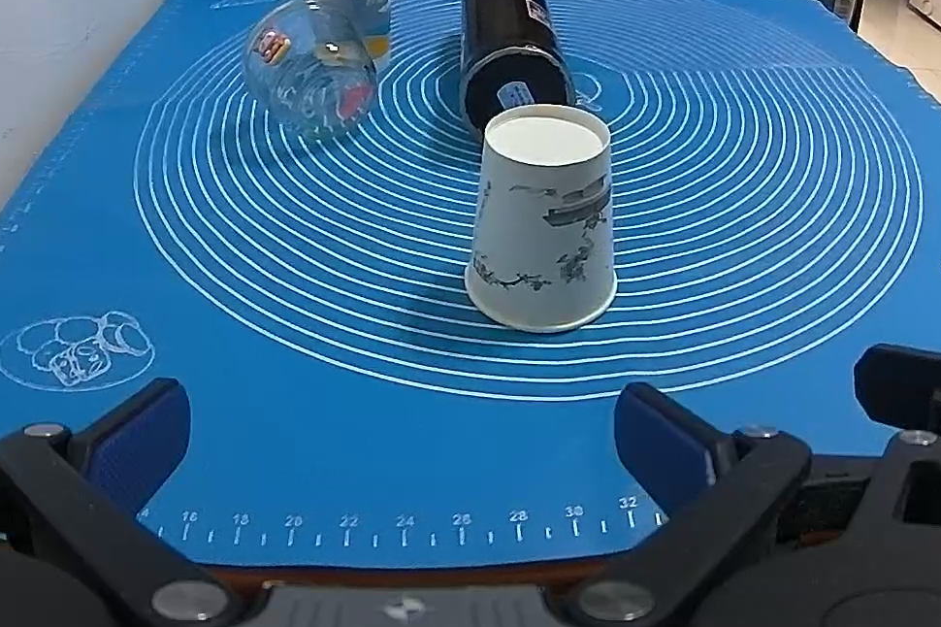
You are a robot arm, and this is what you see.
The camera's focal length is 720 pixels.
[request] Can you estimate how wide the white paper cup located at (540, 269) actually is?
(a) 5.5 centimetres
(b) 8.2 centimetres
(c) 18.2 centimetres
(d) 12.2 centimetres
[reply] (a) 5.5 centimetres
[request] Out of the black cylinder located at (513, 63) and the white paper cup located at (540, 269), which is closer in?
(a) the white paper cup
(b) the black cylinder
[reply] (a) the white paper cup
[request] How long is the white paper cup located at (540, 269)?
(a) 5.6 centimetres
(b) 9.6 centimetres
[reply] (b) 9.6 centimetres
